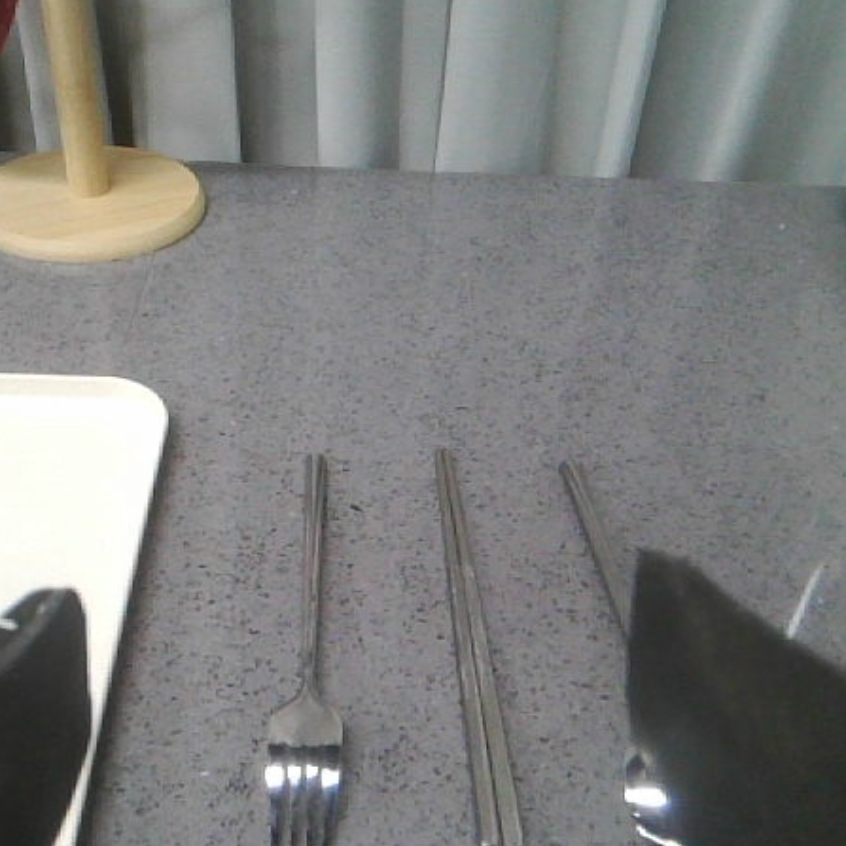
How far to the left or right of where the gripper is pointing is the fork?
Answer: 0.7 in left.
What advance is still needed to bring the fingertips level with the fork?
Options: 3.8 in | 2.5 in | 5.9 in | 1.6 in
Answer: 5.9 in
